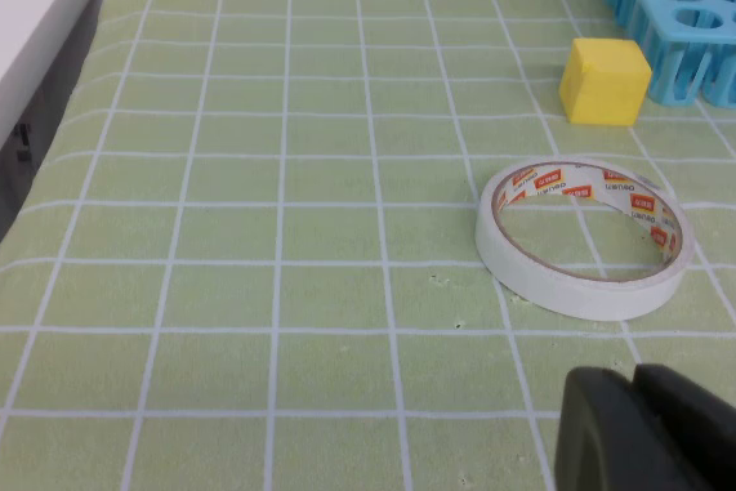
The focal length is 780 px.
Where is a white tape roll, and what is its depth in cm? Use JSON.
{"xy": [584, 237], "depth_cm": 38.2}
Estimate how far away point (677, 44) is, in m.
0.450
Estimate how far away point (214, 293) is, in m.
0.348
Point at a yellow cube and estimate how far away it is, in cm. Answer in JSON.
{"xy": [605, 80], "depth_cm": 44.1}
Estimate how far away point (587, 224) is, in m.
0.390
